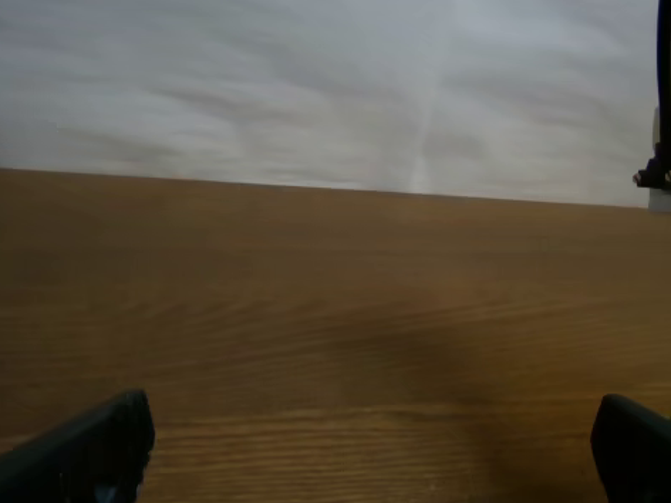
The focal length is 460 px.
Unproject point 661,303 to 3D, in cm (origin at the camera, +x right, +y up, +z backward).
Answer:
(37.3, -5.9, -49.9)

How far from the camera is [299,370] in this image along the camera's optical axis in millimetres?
347

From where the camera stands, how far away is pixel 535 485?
28.3 cm

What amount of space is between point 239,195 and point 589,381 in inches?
17.35

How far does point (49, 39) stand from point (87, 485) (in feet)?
1.85

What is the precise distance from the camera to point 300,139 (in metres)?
0.61

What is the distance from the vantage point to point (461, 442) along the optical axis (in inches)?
12.02

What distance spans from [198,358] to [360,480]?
14.8 centimetres

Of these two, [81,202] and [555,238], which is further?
[555,238]

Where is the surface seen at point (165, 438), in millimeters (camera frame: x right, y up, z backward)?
(-102, -113, -285)

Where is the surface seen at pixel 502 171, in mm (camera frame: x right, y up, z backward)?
(254, 122, -682)

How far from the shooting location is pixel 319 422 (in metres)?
0.31

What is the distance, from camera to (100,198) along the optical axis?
1.761ft

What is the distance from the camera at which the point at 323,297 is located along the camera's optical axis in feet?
1.41

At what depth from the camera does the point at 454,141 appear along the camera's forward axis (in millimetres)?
645

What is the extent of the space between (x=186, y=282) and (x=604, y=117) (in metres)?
0.63

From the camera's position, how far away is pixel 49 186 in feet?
1.78

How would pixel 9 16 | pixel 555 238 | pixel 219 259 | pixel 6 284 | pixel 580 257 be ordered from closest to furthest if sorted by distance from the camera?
pixel 6 284
pixel 219 259
pixel 9 16
pixel 580 257
pixel 555 238

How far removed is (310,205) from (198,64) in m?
0.21

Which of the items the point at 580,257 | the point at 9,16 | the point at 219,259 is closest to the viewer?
the point at 219,259

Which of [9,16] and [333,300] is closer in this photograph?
[333,300]

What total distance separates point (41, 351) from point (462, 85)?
54.6cm
